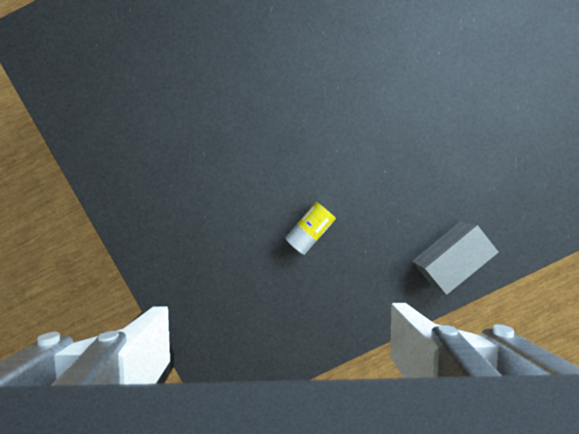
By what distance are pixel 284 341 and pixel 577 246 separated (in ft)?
1.389

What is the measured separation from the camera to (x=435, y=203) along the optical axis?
1.358 feet

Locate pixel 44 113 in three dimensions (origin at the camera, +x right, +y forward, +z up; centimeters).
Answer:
(-30.4, 38.6, 12.9)

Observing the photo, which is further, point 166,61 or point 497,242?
point 497,242

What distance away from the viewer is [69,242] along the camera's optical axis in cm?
124.0

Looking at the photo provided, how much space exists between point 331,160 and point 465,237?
190mm

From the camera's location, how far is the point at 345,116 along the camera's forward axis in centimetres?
39.8

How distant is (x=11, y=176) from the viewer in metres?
1.206

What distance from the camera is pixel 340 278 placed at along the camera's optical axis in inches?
16.55

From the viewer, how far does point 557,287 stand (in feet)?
4.351

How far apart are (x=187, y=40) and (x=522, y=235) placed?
19.94 inches

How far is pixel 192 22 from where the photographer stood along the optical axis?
381 millimetres

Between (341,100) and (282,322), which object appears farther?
(282,322)

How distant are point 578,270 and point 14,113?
2363mm

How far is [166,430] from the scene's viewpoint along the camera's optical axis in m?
0.027

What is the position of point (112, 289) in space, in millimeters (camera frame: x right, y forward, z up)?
(-720, 1265, -297)
